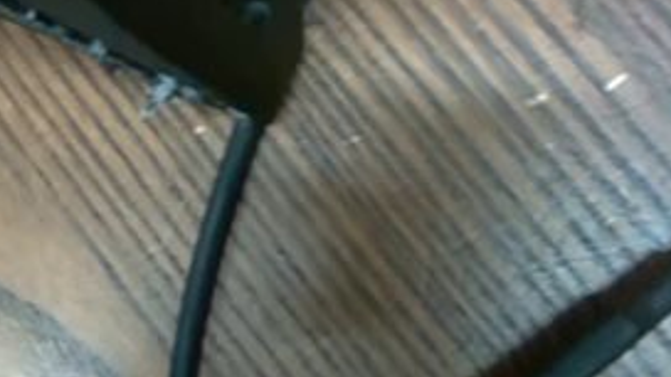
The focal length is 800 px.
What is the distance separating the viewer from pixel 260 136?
12.7 cm

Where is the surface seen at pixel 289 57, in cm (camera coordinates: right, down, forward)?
(-0.7, -1.9, 12.0)

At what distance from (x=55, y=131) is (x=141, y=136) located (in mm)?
16

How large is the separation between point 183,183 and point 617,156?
65 mm

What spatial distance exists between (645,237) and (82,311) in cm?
8.7

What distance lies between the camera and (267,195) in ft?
0.42

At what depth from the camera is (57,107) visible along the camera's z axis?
132 millimetres

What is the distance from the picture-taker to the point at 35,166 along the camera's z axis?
0.431 ft

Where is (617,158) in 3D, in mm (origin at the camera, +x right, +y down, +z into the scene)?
(39, -4, 122)

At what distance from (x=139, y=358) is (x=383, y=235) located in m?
0.04

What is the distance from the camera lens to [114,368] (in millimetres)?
127

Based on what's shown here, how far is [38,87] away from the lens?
133mm

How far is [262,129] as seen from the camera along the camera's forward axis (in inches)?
5.01

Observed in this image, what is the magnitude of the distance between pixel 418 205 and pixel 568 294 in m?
0.03

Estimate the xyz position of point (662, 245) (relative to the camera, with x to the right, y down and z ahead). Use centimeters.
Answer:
(4.5, 0.8, 12.1)

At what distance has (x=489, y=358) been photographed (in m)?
0.12

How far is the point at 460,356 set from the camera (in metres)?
0.12

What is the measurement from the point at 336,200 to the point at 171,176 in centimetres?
2.7
